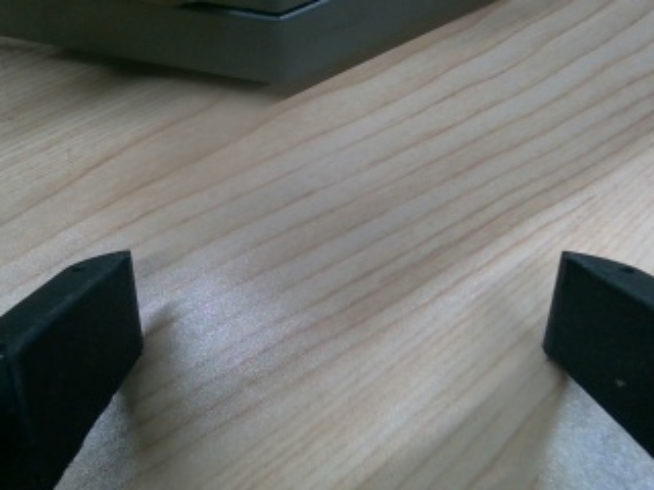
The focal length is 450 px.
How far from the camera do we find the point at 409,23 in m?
0.14

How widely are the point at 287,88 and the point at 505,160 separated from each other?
0.07m

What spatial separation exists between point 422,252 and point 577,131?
0.207 feet

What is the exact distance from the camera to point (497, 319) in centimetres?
10.4

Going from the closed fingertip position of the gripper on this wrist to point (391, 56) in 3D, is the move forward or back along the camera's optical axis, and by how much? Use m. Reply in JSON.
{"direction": "forward", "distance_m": 0.028}

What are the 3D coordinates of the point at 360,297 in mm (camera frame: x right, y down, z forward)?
(8, 12, 104)

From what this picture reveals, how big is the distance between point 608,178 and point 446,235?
5.0cm

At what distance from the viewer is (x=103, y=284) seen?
0.07 m

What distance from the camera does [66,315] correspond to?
63 millimetres

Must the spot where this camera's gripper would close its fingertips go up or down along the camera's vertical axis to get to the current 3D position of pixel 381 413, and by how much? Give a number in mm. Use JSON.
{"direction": "down", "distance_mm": 28}

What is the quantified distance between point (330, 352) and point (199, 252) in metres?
0.04

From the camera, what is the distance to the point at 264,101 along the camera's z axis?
131 mm

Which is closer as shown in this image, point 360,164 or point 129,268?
point 129,268

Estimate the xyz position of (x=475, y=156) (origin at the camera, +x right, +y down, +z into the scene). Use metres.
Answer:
(0.041, -0.025, 0.126)

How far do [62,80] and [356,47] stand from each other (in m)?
0.09

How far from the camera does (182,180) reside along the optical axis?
11.6 centimetres

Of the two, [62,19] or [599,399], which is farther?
[62,19]

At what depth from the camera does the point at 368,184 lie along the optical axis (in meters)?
0.12

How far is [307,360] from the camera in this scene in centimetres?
9.7

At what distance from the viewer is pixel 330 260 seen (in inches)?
4.26

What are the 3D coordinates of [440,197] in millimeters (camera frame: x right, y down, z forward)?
(30, -13, 119)

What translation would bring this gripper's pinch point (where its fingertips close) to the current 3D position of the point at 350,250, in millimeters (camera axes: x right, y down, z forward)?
(4, -6, -4)

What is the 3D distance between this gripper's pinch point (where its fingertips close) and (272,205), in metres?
0.02

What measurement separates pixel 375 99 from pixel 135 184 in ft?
0.24
